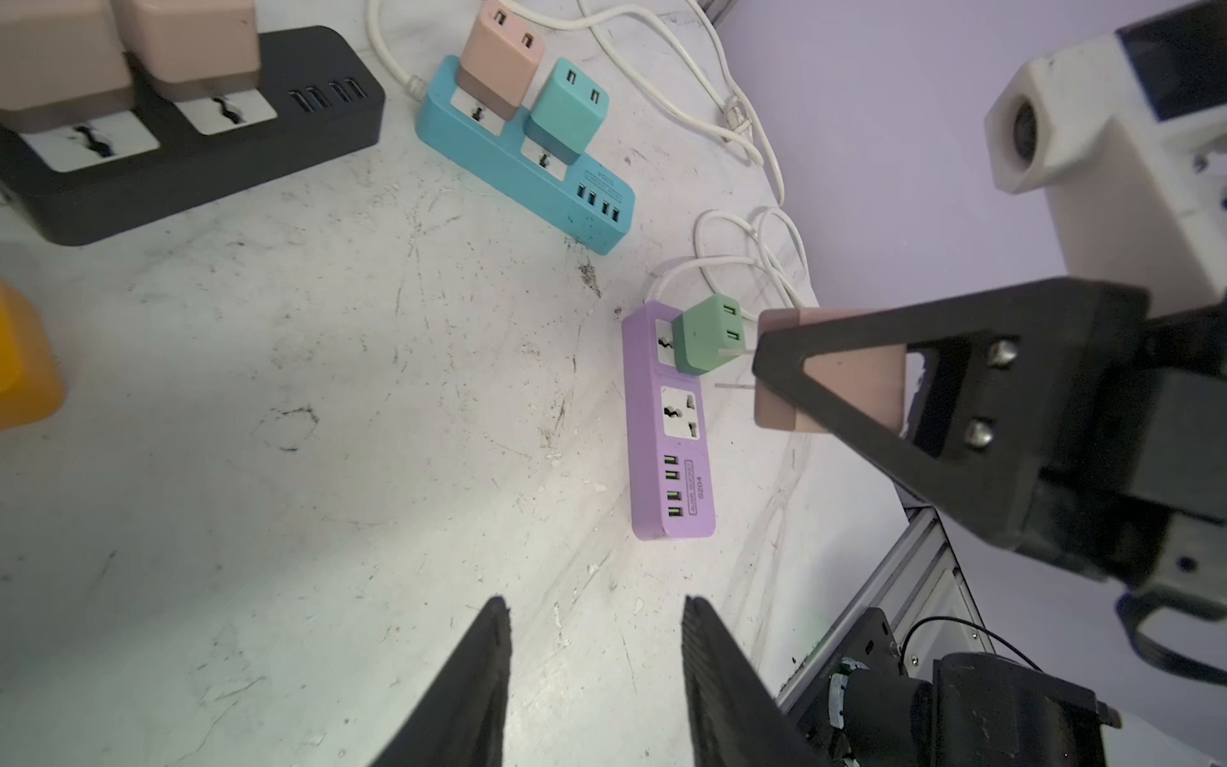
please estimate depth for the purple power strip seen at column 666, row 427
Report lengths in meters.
approximately 0.296m
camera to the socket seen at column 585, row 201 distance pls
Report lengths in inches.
approximately 12.5in
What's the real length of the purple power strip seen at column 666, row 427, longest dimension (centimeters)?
approximately 15.7cm
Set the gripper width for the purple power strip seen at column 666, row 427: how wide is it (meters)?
approximately 0.056m
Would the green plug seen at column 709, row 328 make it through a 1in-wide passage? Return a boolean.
false
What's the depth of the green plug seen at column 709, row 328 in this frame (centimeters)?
approximately 29.6cm
